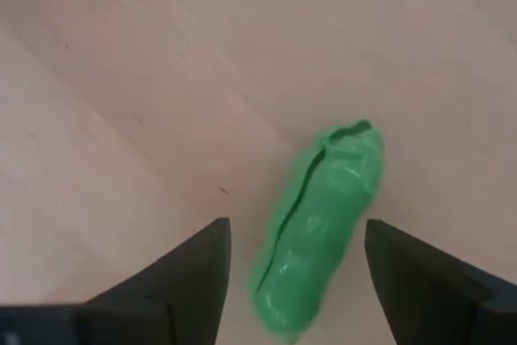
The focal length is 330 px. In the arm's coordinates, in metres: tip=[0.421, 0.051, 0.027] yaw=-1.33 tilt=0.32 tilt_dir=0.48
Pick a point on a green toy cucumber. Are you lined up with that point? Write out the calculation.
Green toy cucumber: pixel (317, 231)
Spot straight below the gripper: (305, 227)
Offset right in the picture ≈ 0.004 m
Offset up in the picture ≈ -0.002 m
Picture right, in the arm's axes = (cos(yaw), sin(yaw)) = (cos(-1.33), sin(-1.33)) = (0.238, -0.971)
Picture up, in the arm's axes = (-sin(yaw), cos(yaw)) = (0.971, 0.238)
Move = offset right * picture right + offset up * picture up = 0.004 * (0.238, -0.971) + (-0.002) * (0.971, 0.238) = (-0.001, -0.004) m
Goal = tip + move = (0.421, 0.051) + (-0.001, -0.004) = (0.420, 0.047) m
Distance to move = sqrt((-0.001)^2 + (-0.004)^2) = 0.004 m
Lined up (within 0.02 m)? 0.004 < 0.02, so yes
